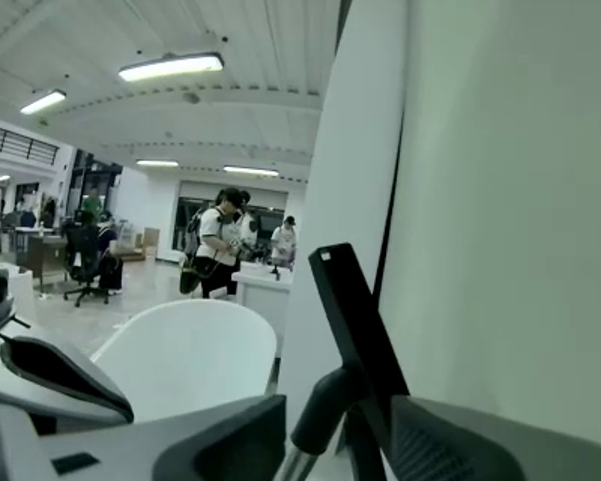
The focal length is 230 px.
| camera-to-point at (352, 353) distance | 17.2 cm |
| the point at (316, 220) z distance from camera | 54.8 cm |
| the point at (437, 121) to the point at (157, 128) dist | 517.8 cm |
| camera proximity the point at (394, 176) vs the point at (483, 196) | The point at (483, 196) |
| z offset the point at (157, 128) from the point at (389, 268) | 356.1 cm |
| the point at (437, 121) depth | 31.3 cm |
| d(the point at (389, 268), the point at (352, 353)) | 33.3 cm |
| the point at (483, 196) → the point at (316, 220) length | 39.1 cm |
